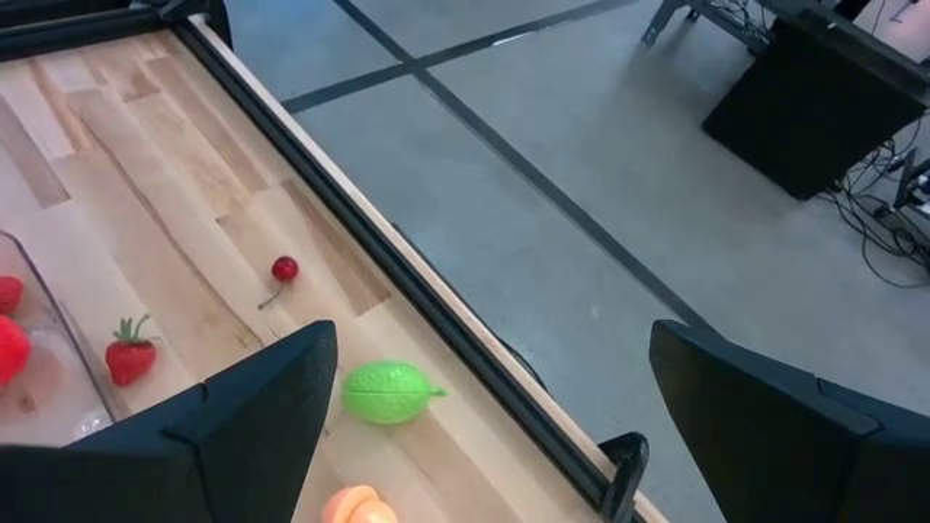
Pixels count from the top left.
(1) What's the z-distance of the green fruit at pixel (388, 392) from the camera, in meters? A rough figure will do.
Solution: 0.36 meters.
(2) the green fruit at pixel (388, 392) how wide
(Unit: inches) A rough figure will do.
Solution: 2 inches.
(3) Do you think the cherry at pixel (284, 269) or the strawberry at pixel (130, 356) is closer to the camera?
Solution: The strawberry.
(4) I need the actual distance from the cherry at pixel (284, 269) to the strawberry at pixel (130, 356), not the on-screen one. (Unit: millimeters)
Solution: 132 millimeters.
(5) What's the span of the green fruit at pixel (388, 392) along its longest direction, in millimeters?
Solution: 84 millimeters.
